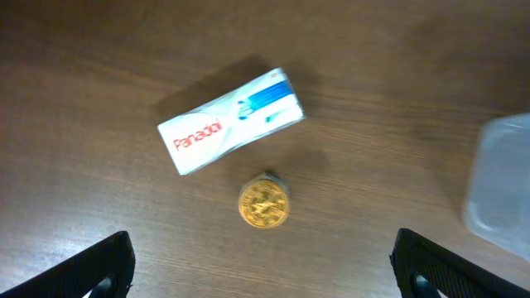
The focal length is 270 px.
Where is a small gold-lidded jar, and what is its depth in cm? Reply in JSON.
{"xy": [263, 194], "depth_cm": 21.5}
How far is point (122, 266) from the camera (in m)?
0.088
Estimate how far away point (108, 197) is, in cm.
27.1
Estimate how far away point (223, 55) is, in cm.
26.8
